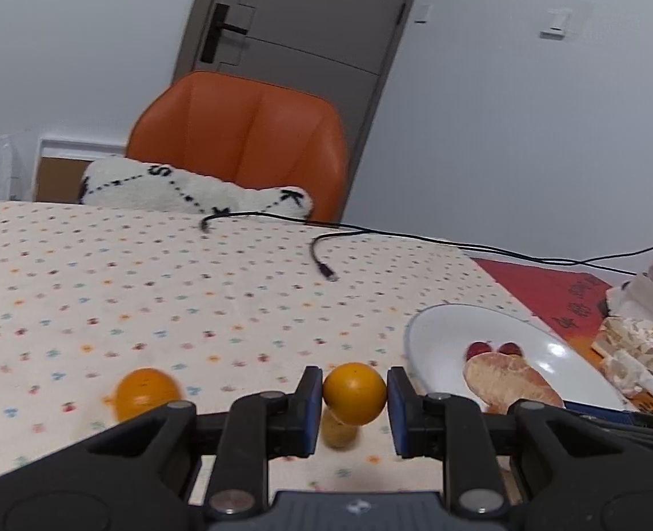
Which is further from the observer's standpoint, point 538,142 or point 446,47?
point 446,47

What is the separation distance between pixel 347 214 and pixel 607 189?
124.8 cm

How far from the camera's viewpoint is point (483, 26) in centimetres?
122.1

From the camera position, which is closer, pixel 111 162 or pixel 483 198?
pixel 111 162

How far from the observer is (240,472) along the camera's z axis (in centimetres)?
6.9

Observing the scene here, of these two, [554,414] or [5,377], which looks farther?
[5,377]

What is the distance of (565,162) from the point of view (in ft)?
3.15

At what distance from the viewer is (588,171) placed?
894 mm

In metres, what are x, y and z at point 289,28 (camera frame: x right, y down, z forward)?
(-0.161, -0.934, 1.490)

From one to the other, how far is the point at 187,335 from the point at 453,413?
238 mm

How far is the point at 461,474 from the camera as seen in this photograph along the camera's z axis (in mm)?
66

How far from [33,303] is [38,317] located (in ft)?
0.06

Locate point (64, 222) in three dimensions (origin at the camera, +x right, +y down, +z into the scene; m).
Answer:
(-0.280, -0.047, 0.389)

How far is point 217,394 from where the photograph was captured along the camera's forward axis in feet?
0.82

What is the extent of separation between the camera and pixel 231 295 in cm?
36.1

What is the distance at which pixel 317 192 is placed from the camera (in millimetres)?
854

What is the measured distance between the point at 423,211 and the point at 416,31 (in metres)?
0.80
